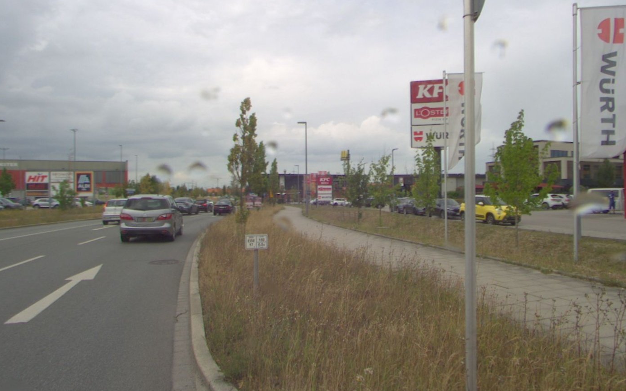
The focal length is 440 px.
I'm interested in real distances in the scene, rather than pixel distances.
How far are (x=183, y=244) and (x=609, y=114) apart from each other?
12.9 meters

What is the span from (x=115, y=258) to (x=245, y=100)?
34.4 feet

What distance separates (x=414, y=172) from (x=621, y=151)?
11.1m

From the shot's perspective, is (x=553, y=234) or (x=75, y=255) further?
(x=553, y=234)

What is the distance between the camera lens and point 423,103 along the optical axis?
71081 millimetres

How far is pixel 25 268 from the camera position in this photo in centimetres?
926

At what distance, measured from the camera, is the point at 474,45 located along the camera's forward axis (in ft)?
8.43

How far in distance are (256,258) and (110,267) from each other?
374cm

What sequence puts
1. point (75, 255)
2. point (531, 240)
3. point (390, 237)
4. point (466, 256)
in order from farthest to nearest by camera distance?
point (531, 240) → point (390, 237) → point (75, 255) → point (466, 256)

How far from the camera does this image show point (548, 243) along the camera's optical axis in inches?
701

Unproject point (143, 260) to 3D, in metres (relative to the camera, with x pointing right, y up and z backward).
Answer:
(-4.00, -1.48, -10.56)

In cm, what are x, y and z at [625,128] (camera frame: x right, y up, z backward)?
(835, 171, -1174)

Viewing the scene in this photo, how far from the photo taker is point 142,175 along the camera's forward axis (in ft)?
234

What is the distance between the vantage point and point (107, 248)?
1287 centimetres

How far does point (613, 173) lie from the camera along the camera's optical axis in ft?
183

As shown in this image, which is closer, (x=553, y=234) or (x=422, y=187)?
(x=553, y=234)

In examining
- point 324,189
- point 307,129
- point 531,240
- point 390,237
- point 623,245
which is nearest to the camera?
point 390,237

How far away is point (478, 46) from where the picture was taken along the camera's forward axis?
2.54m

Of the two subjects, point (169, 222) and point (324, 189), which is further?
point (324, 189)

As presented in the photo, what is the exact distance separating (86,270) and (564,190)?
63.9 m

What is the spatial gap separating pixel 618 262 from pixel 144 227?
15.3m

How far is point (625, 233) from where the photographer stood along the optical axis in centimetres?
1921

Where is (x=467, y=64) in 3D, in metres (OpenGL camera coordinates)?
(0.89, 0.73, -2.54)
